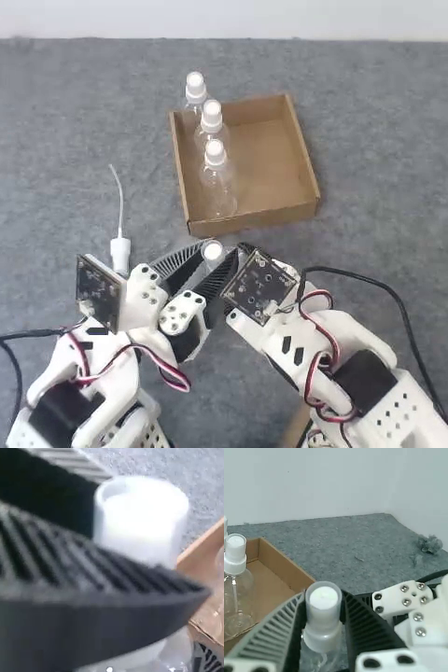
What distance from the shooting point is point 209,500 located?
406mm

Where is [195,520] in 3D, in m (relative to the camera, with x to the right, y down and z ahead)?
(0.097, -0.046, 0.376)

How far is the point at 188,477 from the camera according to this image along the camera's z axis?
0.429 metres

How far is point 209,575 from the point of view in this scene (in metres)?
0.341

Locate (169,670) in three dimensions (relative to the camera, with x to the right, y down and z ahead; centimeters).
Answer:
(1.8, 3.4, 9.9)

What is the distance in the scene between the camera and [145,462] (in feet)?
1.409

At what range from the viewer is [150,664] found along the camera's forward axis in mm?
97

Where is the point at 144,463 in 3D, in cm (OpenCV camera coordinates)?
(4.2, -12.4, 42.7)

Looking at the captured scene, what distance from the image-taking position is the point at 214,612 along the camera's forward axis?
0.295 m

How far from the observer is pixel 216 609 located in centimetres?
29.4

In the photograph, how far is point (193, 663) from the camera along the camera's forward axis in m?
0.107

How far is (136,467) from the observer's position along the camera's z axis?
0.417 meters

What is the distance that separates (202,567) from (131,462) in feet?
0.552
